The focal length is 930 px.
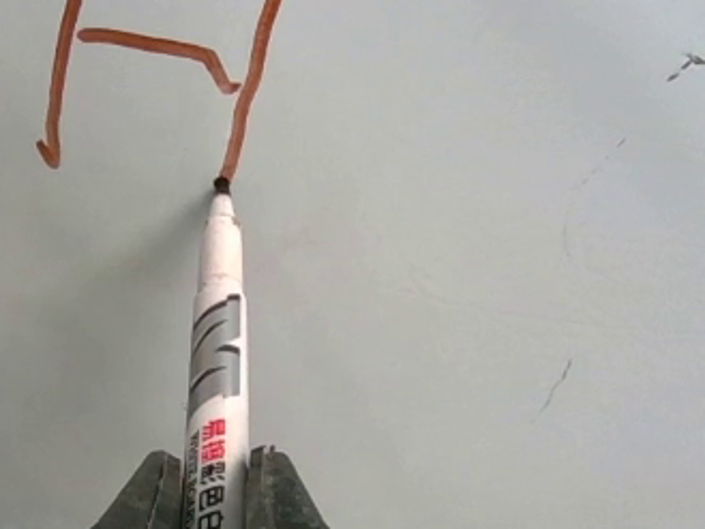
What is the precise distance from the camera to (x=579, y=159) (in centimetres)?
20.4

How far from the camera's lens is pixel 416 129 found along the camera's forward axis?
7.72 inches

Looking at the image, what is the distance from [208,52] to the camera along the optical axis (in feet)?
0.595

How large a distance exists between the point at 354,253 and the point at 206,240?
0.045m

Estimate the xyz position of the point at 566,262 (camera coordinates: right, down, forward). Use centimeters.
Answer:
(4.9, 0.0, 22.3)

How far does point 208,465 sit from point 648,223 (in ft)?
0.409

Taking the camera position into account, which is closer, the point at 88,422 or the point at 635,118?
the point at 635,118

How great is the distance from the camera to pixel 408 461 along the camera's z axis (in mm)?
264

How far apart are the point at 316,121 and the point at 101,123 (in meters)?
0.043

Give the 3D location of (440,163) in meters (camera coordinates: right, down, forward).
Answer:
(0.018, -0.021, 0.202)

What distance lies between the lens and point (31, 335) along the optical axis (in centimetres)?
22.2

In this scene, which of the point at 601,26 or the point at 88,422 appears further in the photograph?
the point at 88,422

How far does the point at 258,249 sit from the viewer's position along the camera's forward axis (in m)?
0.212

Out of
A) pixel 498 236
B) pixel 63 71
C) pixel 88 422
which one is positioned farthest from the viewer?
pixel 88 422

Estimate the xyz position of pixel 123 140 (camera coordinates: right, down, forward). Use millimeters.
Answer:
(-48, -25, 191)

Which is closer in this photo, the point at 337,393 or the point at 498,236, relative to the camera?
the point at 498,236

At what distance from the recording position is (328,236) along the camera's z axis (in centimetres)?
21.2

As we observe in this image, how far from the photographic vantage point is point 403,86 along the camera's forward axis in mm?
190

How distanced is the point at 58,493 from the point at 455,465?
0.380 feet

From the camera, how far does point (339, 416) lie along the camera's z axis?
0.250 meters

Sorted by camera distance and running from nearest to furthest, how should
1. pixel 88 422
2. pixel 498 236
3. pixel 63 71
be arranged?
1. pixel 63 71
2. pixel 498 236
3. pixel 88 422

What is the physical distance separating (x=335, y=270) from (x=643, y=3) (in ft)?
0.274
